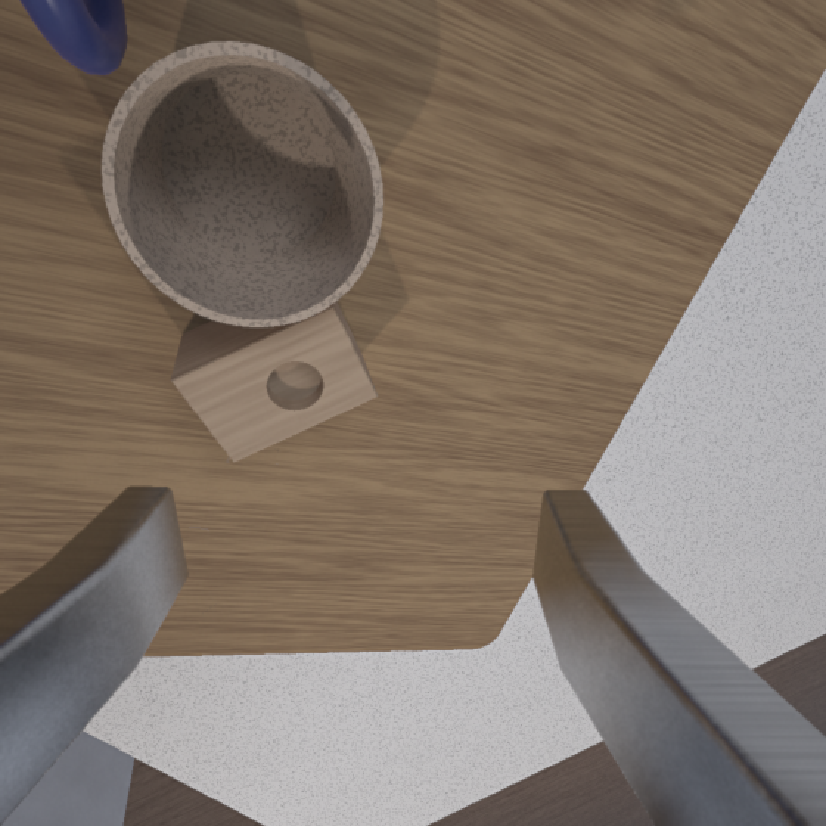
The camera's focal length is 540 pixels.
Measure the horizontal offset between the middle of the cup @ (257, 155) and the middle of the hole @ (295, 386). About 66 mm.
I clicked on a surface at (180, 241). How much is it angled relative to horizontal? About 83°.
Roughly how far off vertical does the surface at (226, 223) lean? About 90°.
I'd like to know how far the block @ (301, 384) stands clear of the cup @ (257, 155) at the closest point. About 6 mm.
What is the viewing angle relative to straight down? About 35°.
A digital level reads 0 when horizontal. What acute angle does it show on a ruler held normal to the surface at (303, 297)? About 2°.
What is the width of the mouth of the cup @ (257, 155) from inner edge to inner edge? About 66 mm.
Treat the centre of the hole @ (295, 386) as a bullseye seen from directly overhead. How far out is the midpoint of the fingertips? About 20 mm.
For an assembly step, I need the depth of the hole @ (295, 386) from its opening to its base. About 8 mm.
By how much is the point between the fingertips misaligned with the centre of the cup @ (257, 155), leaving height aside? About 50 mm.
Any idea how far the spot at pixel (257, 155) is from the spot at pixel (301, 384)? About 80 mm.
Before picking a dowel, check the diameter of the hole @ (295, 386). About 20 mm.
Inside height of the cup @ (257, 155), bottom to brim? About 51 mm.
